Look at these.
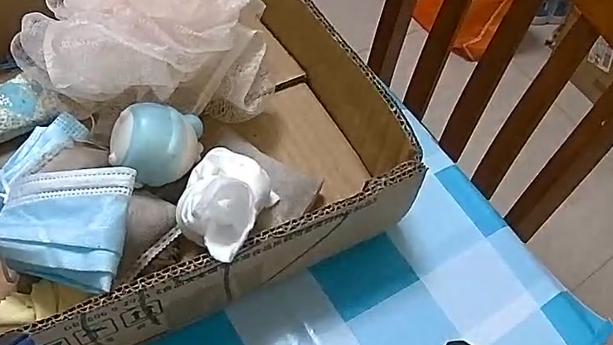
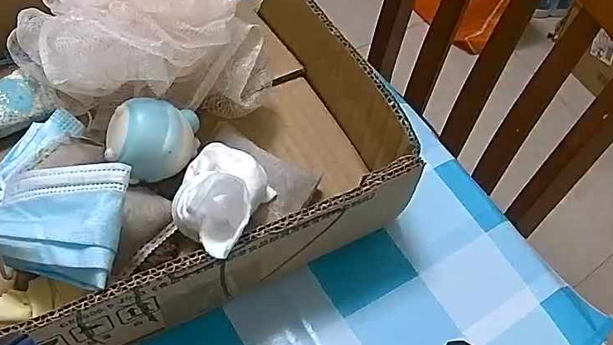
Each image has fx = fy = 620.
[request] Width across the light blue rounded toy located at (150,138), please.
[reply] 0.048 metres
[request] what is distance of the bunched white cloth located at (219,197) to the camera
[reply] 0.277 metres
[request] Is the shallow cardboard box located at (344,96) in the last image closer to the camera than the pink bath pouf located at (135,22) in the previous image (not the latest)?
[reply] no
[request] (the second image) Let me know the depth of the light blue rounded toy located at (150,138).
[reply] 0.317 metres
